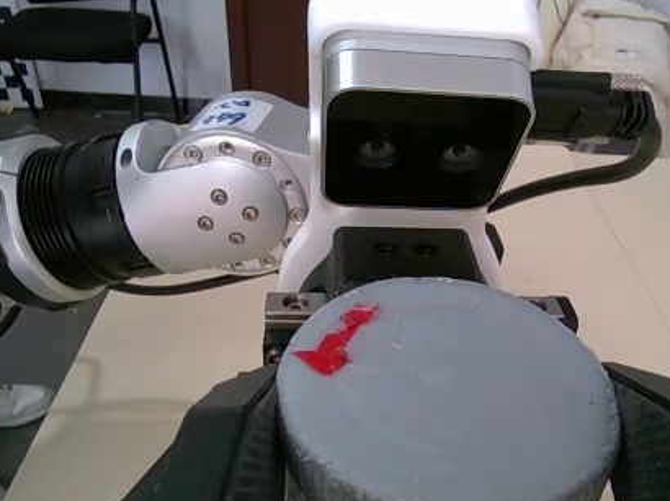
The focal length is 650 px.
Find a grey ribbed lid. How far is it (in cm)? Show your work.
Pixel: (450, 423)
Edges: (283, 422), (616, 422)
Apparent size = 616 - 283 = 333 px
True size ≈ 4.4 cm
Depth = focal length * true size / apparent size = 650 * 4.4 / 333 = 8.6 cm
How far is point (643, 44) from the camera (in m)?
1.132
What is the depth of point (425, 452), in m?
0.081
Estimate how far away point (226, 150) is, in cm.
21.3
